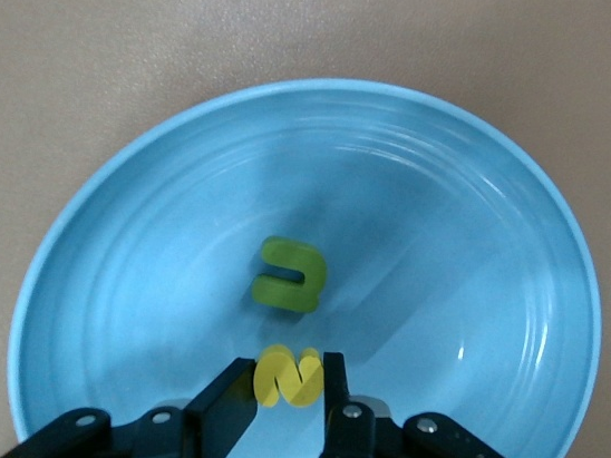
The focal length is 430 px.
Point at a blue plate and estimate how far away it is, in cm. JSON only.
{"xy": [118, 232], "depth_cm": 13.8}
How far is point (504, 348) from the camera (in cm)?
16.5
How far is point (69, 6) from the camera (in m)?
0.132
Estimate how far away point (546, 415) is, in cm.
16.3
